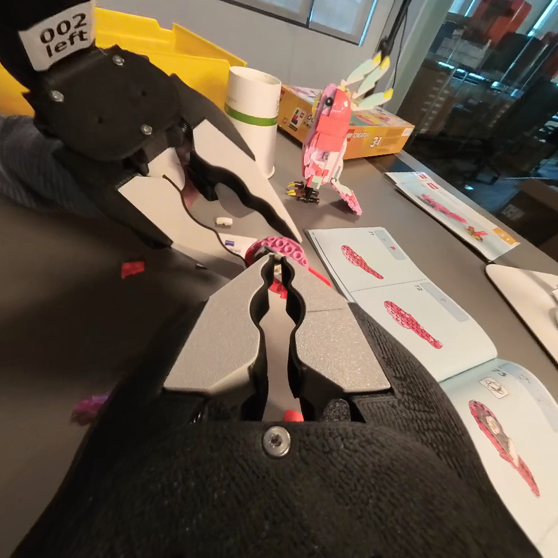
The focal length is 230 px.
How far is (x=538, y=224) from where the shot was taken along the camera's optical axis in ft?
6.854

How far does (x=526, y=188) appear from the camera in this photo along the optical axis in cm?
212.6

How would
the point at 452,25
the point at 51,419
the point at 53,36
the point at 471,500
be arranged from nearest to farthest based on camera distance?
1. the point at 471,500
2. the point at 53,36
3. the point at 51,419
4. the point at 452,25

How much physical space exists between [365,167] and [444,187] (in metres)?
0.183

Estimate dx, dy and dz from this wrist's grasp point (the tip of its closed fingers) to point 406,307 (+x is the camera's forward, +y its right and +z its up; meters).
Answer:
(0.081, 0.128, -0.043)

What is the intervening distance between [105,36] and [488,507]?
0.631m

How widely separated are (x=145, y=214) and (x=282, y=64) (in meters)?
3.293

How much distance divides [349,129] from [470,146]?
4325mm

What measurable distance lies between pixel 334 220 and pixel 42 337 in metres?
0.308

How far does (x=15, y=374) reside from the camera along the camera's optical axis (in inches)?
5.37

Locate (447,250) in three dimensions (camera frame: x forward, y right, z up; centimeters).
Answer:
(33.6, 24.2, 4.1)

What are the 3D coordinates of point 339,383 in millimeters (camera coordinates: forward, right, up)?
(65, 17, -29)

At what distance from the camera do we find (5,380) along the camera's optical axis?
0.134m

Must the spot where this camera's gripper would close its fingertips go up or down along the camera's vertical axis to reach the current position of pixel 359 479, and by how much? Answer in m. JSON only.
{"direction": "down", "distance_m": 0.052}

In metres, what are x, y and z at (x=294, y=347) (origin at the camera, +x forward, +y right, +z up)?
(0.077, 0.005, -0.022)

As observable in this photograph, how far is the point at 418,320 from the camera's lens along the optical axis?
0.226 meters

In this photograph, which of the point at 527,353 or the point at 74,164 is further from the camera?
the point at 527,353

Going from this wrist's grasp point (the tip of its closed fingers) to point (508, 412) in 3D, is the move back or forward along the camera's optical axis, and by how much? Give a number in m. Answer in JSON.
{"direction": "forward", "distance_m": 0.021}

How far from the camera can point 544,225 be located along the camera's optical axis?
6.714ft

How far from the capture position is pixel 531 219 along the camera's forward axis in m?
2.142

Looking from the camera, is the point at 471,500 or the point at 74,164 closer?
the point at 471,500

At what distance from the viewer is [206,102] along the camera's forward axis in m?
0.154

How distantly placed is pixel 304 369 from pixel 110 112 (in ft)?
0.549

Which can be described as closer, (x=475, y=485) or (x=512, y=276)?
(x=475, y=485)

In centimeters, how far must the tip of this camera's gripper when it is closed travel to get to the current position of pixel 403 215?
31.4

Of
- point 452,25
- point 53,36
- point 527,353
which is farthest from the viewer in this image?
point 452,25

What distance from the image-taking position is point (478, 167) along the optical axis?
306.5 centimetres
